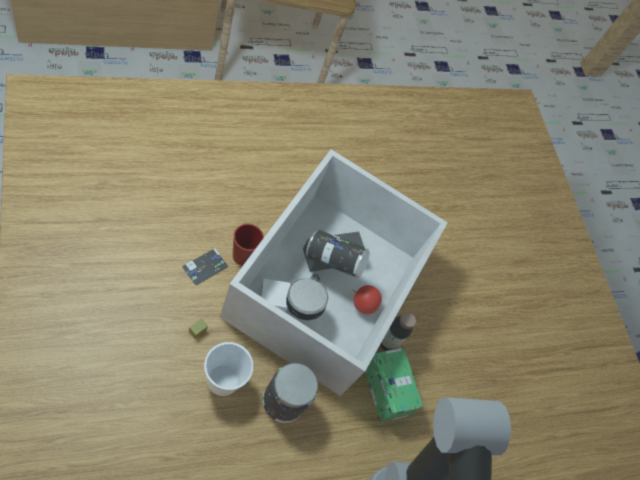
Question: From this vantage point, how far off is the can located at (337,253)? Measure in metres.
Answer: 1.39 m.

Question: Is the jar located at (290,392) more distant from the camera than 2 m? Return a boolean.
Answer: False

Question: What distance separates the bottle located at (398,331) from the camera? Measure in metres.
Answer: 1.38 m.

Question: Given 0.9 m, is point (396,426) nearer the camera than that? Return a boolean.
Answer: False

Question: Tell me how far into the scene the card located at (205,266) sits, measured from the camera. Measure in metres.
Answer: 1.45 m.

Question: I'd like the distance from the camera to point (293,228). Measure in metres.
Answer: 1.55 m.

